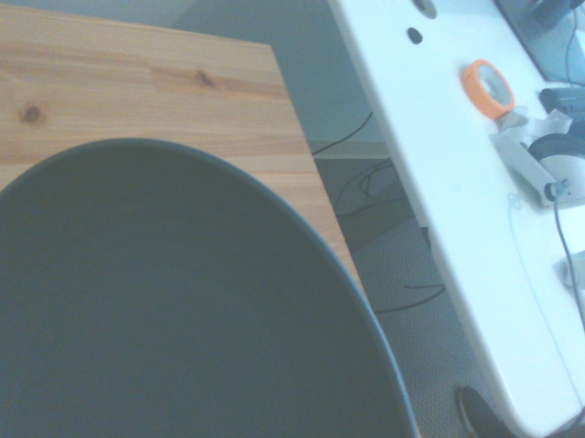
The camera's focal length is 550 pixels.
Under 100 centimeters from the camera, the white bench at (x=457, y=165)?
yes
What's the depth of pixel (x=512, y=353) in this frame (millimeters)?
681 millimeters
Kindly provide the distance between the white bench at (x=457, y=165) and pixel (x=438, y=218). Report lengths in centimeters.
12 centimeters
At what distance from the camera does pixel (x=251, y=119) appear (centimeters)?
62 centimeters
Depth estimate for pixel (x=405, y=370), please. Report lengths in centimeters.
161 centimeters
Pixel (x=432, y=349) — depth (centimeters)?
170 centimeters
